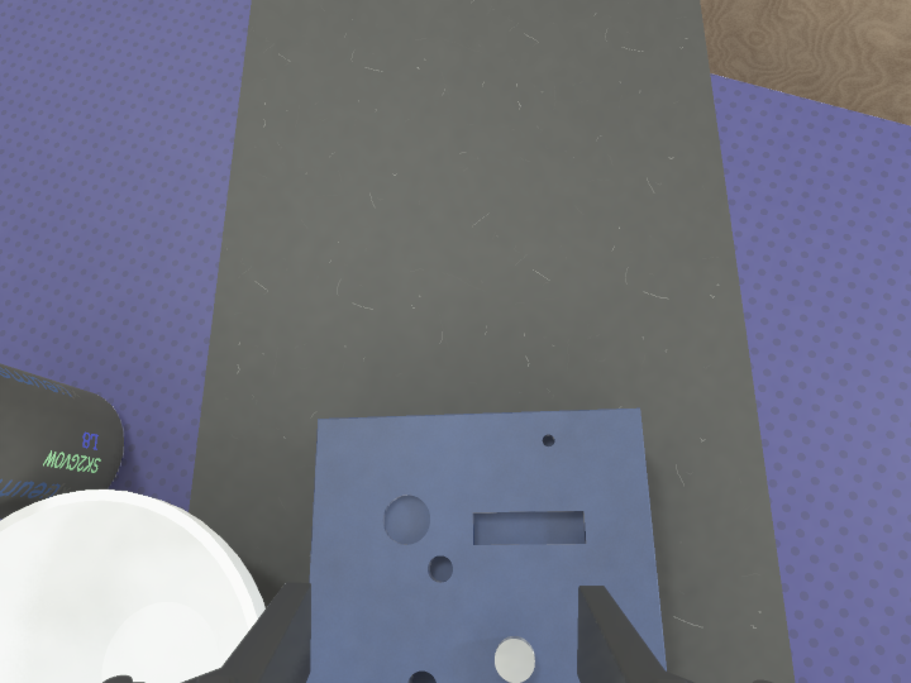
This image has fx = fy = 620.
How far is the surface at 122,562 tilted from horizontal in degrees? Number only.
43
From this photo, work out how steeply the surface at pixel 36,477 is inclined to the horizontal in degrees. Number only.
90
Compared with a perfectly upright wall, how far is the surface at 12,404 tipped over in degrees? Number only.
0
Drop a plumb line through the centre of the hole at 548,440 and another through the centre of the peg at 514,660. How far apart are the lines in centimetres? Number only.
8
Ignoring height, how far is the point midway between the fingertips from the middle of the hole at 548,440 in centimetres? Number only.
6
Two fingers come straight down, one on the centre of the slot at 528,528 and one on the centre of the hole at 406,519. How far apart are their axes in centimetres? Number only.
5
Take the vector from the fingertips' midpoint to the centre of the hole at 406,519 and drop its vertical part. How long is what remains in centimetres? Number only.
4
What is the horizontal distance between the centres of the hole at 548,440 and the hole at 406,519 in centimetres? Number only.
7
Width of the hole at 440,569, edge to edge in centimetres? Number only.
1
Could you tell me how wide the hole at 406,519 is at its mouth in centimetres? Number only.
2
